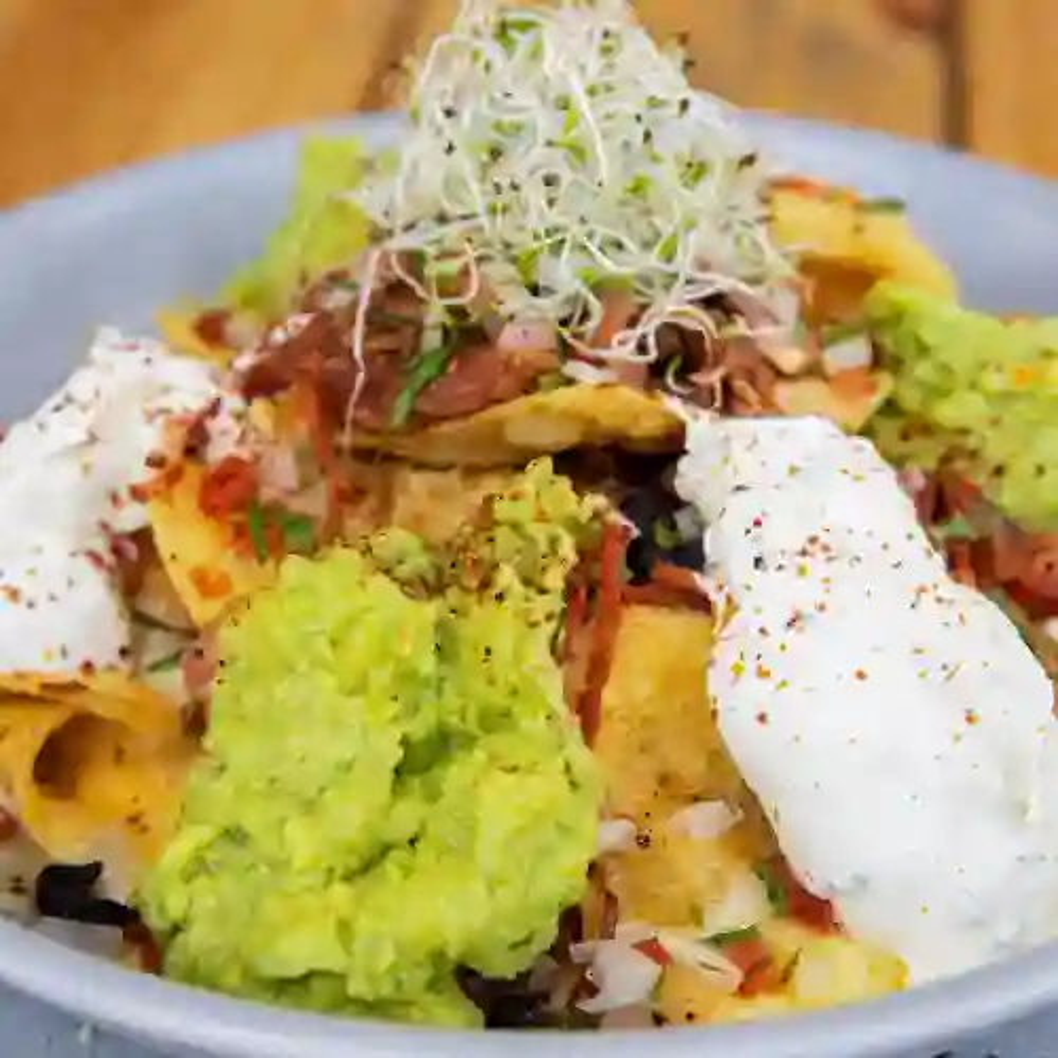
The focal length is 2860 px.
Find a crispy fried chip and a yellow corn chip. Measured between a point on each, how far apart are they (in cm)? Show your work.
Crispy fried chip: pixel (542, 428), depth ≈ 42.8 cm
Yellow corn chip: pixel (202, 553), depth ≈ 42.0 cm
Difference across the image ≈ 5.4 cm
Depth difference = 42.8 - 42.0 = 0.8 cm
Total distance = √(difference across the image² + depth difference²) = √(5.4² + 0.8²) = 5.5 cm
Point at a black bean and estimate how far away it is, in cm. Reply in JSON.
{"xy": [79, 896], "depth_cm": 39.6}
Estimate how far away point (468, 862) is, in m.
0.35
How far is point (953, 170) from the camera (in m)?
0.53
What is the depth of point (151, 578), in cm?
43.8
